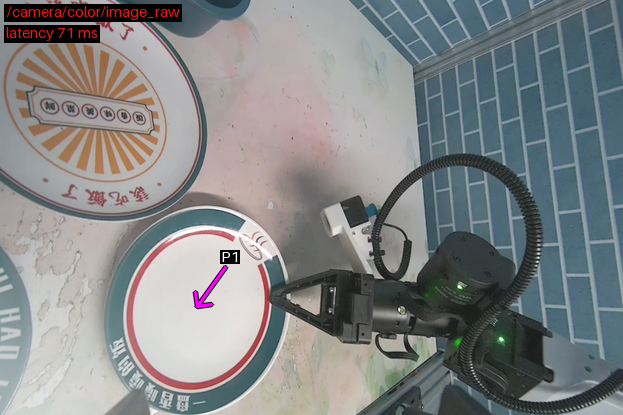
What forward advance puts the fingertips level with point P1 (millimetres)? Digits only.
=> 169
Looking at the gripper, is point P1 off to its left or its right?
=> left
